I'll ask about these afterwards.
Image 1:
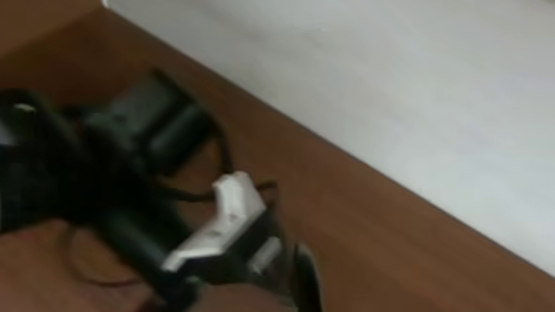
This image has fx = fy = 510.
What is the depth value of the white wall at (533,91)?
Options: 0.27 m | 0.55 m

0.55 m

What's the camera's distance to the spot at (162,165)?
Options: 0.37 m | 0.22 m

0.37 m

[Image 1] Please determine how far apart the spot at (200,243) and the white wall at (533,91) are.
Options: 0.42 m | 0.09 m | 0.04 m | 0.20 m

0.42 m

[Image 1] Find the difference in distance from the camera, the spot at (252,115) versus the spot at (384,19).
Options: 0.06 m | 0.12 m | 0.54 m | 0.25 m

0.25 m

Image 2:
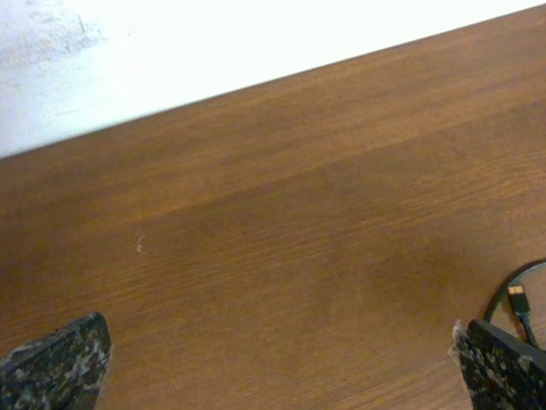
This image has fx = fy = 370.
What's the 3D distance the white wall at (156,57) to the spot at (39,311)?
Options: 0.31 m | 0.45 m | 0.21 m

0.31 m

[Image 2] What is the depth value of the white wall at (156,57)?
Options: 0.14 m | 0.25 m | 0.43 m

0.43 m

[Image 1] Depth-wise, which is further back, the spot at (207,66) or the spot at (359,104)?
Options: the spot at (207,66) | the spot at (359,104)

the spot at (207,66)

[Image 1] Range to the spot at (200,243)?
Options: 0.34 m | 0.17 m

0.34 m

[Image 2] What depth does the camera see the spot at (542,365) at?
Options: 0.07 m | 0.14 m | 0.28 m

0.07 m

